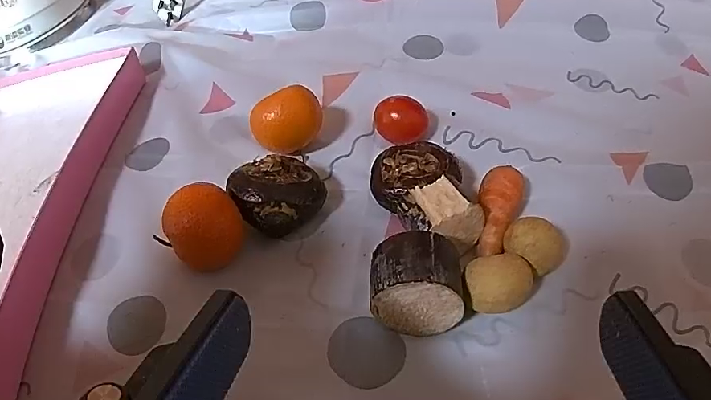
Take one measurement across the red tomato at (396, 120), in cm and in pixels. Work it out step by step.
Physical size ≈ 3.0 cm
Edge pixels: (373, 120), (428, 120)
Size in pixels = 428 - 373 = 55 px
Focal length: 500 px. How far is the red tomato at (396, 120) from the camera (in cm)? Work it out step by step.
Depth = focal length × physical size / size in pixels = 500 × 3.0 / 55 = 27.3 cm
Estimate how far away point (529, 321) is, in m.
0.190
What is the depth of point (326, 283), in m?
0.205
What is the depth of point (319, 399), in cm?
16.2
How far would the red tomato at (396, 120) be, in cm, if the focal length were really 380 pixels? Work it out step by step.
Depth = focal length × physical size / size in pixels = 380 × 3.0 / 55 = 20.7 cm
